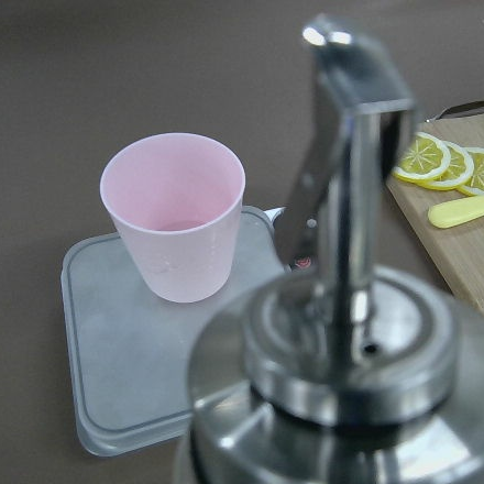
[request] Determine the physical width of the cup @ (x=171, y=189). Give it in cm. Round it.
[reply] 7 cm
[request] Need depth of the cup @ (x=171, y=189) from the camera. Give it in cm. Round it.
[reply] 32 cm
